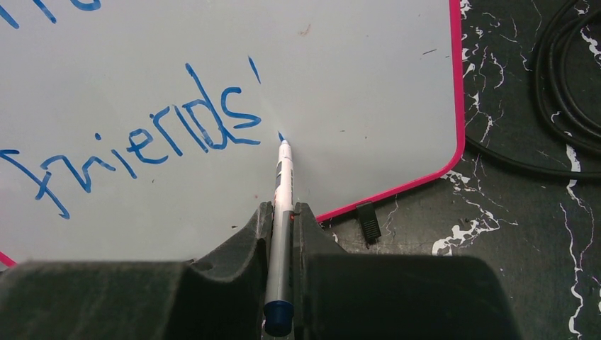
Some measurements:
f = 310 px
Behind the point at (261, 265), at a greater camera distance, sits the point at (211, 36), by 0.089 m.
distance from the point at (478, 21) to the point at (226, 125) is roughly 0.278 m
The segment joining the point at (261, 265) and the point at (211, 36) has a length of 0.135 m.
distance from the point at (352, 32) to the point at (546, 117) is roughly 0.193 m
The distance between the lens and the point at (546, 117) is 0.249 m.
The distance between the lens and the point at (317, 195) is 0.228 m.
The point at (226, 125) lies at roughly 0.191 m from the camera.
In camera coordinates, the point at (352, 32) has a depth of 0.169 m.
